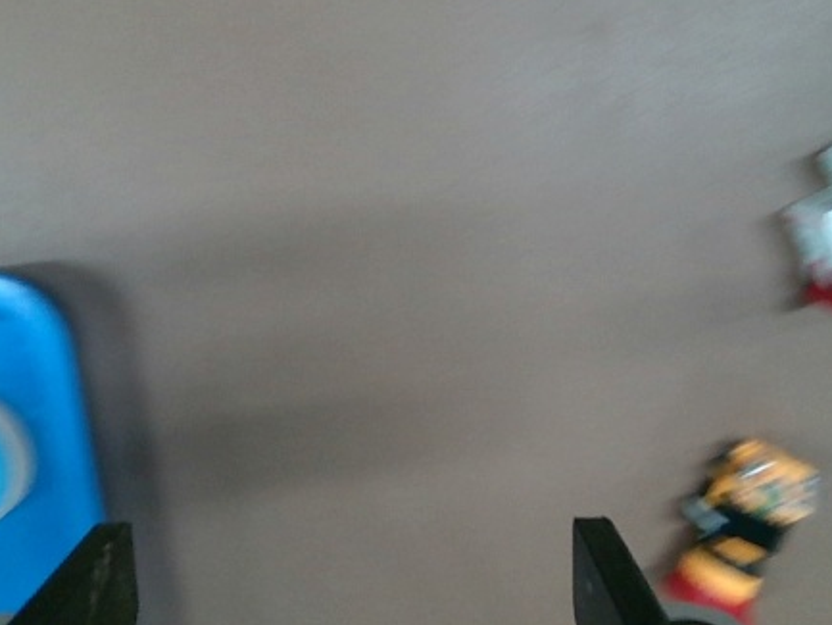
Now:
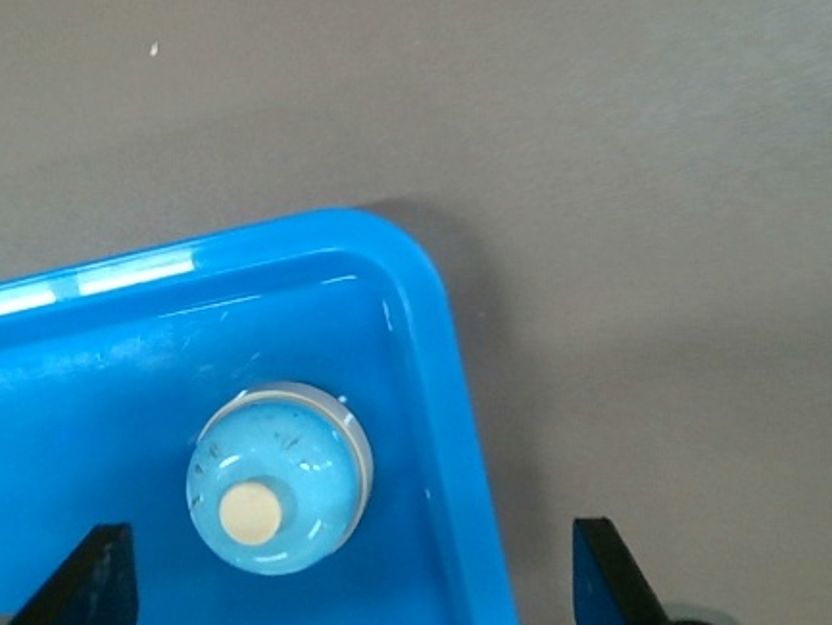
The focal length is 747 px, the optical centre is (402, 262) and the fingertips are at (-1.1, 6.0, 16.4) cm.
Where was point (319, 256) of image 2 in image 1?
out of view
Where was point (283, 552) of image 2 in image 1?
out of view
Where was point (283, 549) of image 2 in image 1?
out of view
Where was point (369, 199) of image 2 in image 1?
[27, 260]
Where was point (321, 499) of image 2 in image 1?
out of view
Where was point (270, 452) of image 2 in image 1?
out of view
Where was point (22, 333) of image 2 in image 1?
out of view
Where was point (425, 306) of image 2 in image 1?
[57, 353]
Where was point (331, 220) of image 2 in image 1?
out of view
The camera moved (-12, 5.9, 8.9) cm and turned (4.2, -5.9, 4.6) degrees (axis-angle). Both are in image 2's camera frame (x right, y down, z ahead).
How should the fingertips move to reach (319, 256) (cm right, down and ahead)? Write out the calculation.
Same point in image 1: out of view, so can't triangulate
Depth ≈ 24.2 cm
Right of the camera = (x − centre x) × depth ÷ focal length = (319 − 402) × 24.2 ÷ 747 = -2.7 cm
Down from the camera = (y − centre y) × depth ÷ focal length = (256 − 262) × 24.2 ÷ 747 = -0.2 cm
Offset = (right, down, depth) − fingertips = (-2.7, -0.2, 24.2) − (-1.1, 6.0, 16.4) = (-1.6, -6.2, 7.8) cm
Between the fingers? no
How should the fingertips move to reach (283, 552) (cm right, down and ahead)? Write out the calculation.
Same point in image 1: out of view, so can't triangulate
Depth ≈ 24.0 cm
Right of the camera = (x − centre x) × depth ÷ focal length = (283 − 402) × 24.0 ÷ 747 = -3.8 cm
Down from the camera = (y − centre y) × depth ÷ focal length = (552 − 262) × 24.0 ÷ 747 = 9.3 cm
Offset = (right, down, depth) − fingertips = (-3.8, 9.3, 24.0) − (-1.1, 6.0, 16.4) = (-2.7, 3.3, 7.6) cm
Between the fingers? no
